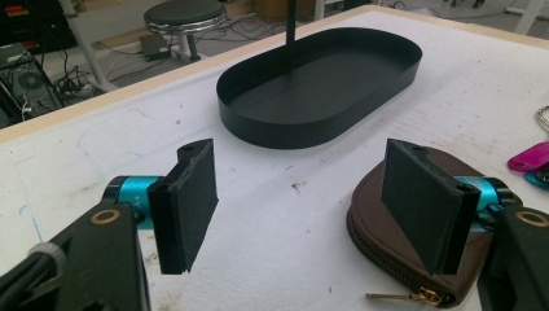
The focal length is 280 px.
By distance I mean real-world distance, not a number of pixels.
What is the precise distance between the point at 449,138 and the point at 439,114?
1.65 inches

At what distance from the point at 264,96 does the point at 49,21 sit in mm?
2278

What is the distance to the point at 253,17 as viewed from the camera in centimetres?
261.8

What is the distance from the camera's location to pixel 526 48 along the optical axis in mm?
438

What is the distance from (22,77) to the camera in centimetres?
123.0

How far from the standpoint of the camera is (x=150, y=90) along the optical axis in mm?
368

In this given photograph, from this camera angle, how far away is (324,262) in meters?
0.186

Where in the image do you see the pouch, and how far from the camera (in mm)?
(395, 258), 163 mm

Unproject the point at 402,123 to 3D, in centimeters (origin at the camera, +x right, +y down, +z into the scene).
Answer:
(13.6, -3.4, 29.9)

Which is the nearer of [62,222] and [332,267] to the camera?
[332,267]

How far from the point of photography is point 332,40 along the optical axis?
43.4 centimetres

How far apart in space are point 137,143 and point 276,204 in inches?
6.38

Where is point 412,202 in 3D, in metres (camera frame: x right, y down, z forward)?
(0.045, 0.015, 0.091)

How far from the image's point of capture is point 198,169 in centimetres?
8.9

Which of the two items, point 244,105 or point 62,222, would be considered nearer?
point 62,222

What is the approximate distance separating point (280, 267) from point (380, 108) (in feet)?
0.726

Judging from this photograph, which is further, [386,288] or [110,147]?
[110,147]

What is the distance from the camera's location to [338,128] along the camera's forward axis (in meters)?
0.278
